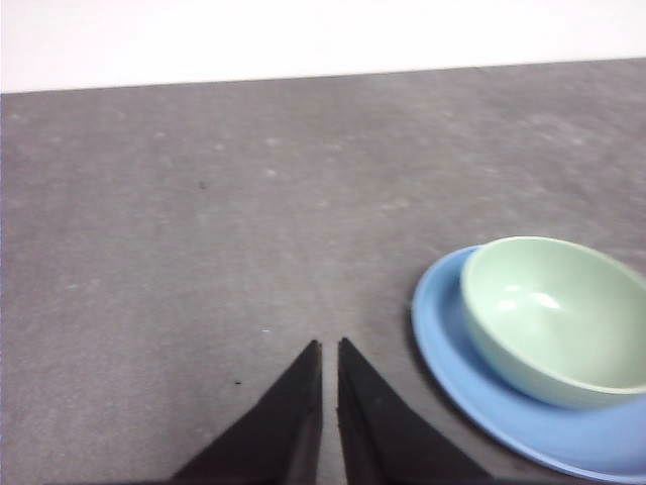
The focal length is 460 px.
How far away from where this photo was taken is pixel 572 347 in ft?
1.124

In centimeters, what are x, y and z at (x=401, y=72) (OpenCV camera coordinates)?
(12.1, -29.2, 78.6)

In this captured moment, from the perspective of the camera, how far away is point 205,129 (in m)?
0.590

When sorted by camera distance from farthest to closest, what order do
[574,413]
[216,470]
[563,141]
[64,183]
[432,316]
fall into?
[563,141] → [64,183] → [432,316] → [574,413] → [216,470]

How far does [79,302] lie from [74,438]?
116 mm

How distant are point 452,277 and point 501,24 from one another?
2.011 ft

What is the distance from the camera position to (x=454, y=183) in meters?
0.527

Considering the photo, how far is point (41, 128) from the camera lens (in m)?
0.564

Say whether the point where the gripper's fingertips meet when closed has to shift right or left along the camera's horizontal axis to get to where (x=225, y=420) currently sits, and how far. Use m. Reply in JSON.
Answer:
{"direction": "left", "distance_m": 0.067}

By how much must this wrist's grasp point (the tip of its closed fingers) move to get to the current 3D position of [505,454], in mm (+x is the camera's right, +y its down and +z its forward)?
(108, 102, 164)

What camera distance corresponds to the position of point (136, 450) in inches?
10.81

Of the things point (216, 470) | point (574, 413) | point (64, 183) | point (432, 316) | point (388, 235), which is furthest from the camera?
point (64, 183)

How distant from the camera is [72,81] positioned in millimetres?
646

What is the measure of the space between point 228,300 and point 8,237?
21.7 centimetres

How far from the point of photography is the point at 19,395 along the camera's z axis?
29.7 centimetres

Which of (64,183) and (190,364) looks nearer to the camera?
(190,364)

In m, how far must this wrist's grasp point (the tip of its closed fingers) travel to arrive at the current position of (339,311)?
0.246

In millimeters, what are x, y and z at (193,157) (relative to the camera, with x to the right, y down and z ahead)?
(-160, -100, 536)

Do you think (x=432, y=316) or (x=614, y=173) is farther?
(x=614, y=173)

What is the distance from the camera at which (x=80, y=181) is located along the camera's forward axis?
19.15 inches

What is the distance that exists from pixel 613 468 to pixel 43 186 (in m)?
0.541

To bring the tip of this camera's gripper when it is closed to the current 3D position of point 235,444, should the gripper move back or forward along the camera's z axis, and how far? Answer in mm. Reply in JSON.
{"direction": "back", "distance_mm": 48}

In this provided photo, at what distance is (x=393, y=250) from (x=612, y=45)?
2.543 ft

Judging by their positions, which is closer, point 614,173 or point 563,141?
point 614,173

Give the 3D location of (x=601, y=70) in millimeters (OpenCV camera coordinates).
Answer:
(501, -320, 853)

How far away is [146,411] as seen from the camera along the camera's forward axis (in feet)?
0.965

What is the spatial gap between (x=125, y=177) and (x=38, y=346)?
223 millimetres
